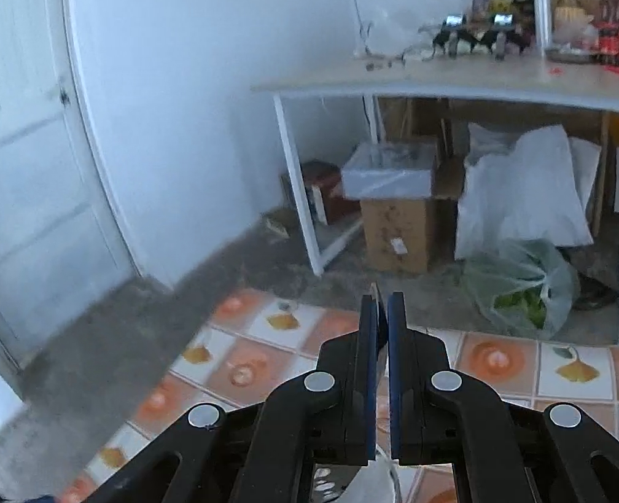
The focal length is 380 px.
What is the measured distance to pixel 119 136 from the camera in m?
1.349

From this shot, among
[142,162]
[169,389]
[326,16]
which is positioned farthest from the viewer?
[326,16]

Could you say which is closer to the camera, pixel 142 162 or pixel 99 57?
pixel 99 57

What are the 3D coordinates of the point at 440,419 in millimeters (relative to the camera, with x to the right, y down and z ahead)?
(26, 36, 71)

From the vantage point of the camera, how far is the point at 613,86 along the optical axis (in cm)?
53.3

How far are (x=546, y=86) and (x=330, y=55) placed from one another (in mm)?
1676

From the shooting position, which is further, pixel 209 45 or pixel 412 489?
pixel 209 45

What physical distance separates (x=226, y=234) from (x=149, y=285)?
17.92 inches

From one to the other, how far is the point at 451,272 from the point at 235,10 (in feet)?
4.949

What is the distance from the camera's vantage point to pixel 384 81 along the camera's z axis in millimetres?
833

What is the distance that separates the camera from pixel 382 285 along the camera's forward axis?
4.319ft

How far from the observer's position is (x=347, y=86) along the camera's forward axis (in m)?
0.906

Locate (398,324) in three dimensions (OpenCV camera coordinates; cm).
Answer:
(2.4, 2.0, 9.9)

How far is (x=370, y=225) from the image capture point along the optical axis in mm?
1292

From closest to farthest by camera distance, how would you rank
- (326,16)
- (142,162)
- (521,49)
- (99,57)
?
(521,49), (99,57), (142,162), (326,16)

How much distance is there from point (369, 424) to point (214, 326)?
509 millimetres

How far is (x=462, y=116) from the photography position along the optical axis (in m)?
1.680

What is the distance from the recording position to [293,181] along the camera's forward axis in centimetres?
125.0

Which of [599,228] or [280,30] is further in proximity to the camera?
[280,30]

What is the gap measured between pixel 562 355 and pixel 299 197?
1.030 meters

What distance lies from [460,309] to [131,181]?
1.347 metres

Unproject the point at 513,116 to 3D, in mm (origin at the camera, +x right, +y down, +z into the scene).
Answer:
(900, -603, 1439)

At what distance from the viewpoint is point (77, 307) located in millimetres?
1509
